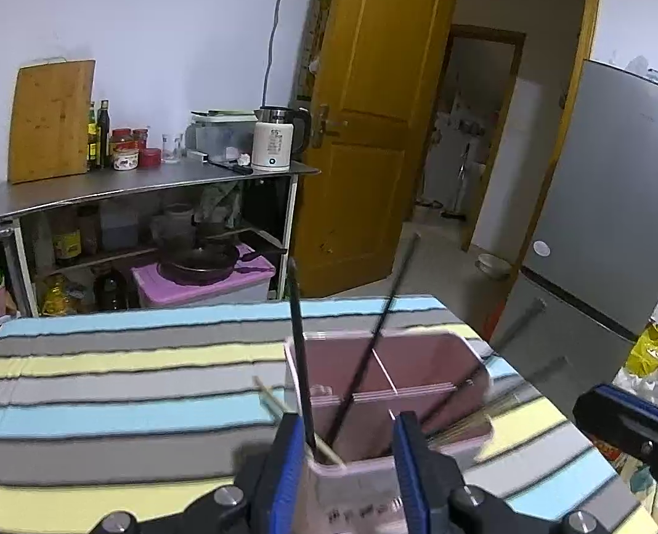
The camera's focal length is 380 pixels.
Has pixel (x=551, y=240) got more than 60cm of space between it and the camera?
Yes.
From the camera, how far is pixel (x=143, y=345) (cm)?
Around 43.6cm.
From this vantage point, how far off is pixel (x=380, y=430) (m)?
Around 0.257m.
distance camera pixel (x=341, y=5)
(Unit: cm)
Around 129.8cm.
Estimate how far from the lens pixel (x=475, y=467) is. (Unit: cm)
Around 32.6cm.
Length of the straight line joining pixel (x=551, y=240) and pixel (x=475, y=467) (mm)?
Around 989mm.
